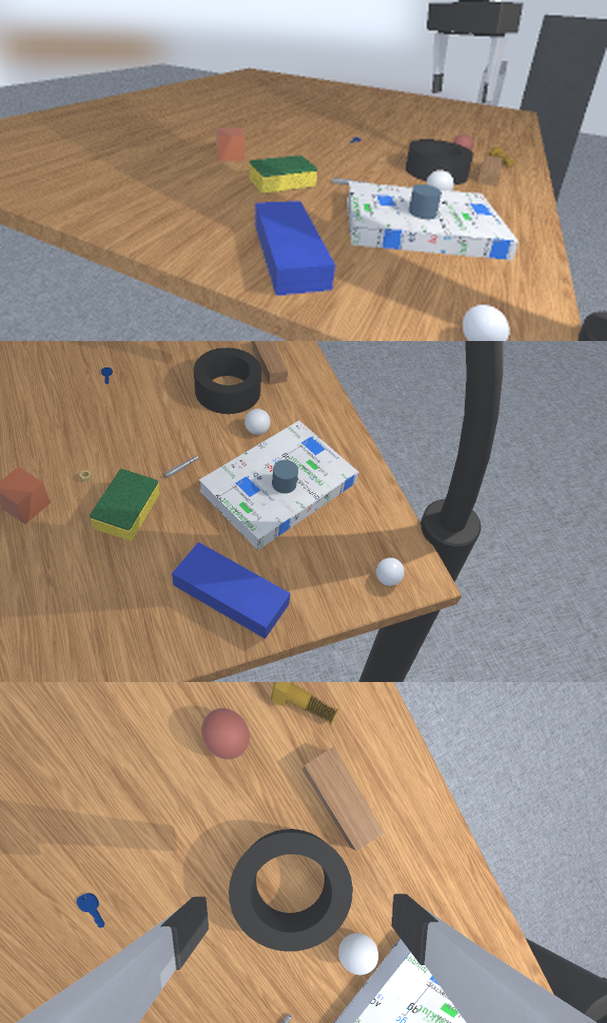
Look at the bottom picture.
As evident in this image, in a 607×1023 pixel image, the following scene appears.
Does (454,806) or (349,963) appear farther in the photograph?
(454,806)

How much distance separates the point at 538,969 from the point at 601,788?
1.354m

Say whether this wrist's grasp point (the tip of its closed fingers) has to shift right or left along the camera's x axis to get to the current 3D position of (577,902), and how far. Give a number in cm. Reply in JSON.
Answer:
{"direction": "right", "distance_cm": 128.9}

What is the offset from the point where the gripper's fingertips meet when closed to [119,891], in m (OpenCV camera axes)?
(-0.194, 0.008, 0.133)

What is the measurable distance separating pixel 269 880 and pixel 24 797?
253 millimetres

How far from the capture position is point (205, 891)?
0.921ft

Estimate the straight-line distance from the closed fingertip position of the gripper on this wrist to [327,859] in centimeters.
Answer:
10.2

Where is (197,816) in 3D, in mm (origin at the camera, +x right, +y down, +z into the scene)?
(-110, -37, 268)

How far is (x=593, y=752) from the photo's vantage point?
3.597 ft

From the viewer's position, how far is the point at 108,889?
0.895 feet

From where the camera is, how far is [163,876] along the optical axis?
10.82 inches

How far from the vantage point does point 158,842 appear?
0.269m

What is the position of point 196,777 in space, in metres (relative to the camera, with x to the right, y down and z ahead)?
(-0.109, -0.077, 0.262)

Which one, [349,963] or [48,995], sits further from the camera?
[48,995]

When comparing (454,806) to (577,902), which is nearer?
(454,806)

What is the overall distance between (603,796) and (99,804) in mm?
1773

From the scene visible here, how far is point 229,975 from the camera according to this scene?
0.299 metres

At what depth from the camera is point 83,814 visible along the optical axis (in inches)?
10.21

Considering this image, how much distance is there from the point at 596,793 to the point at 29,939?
1.829 m

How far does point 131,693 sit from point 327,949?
33.4 cm

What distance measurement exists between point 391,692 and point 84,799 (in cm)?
32.9

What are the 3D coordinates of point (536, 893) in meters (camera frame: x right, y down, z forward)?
(1.079, 0.190, 1.184)

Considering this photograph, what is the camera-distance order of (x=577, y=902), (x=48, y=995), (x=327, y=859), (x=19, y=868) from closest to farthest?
(x=327, y=859), (x=19, y=868), (x=48, y=995), (x=577, y=902)

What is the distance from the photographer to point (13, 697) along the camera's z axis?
0.239m

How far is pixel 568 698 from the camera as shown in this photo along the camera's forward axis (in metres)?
1.052

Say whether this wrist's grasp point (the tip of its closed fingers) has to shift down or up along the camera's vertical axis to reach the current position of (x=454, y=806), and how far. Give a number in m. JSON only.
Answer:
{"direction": "up", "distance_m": 0.084}

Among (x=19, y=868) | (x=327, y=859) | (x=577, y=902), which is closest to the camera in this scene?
(x=327, y=859)
